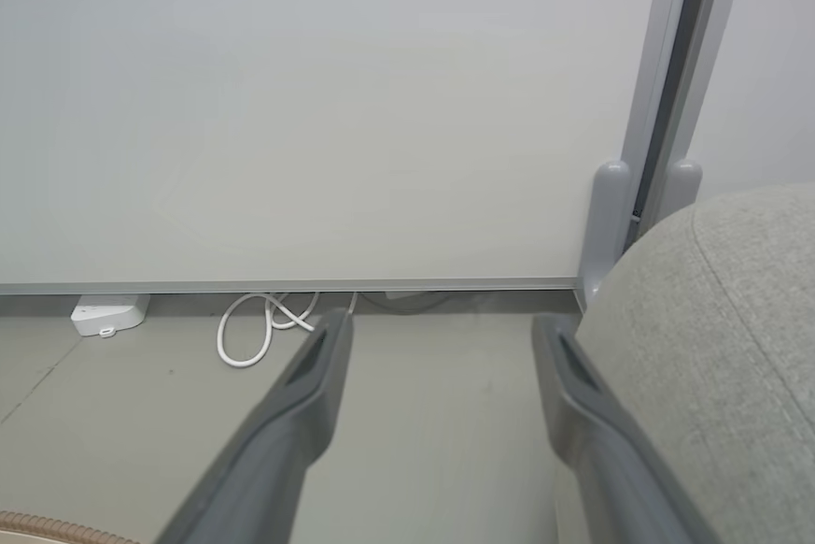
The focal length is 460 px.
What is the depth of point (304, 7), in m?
0.427
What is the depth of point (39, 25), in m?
0.437
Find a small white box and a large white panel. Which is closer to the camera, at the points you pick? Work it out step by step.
Small white box: pixel (108, 314), depth: about 67.0 cm
Large white panel: pixel (253, 127), depth: about 50.1 cm
Depths: 50.1 < 67.0
Closer to the camera: large white panel
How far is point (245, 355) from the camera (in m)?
0.633
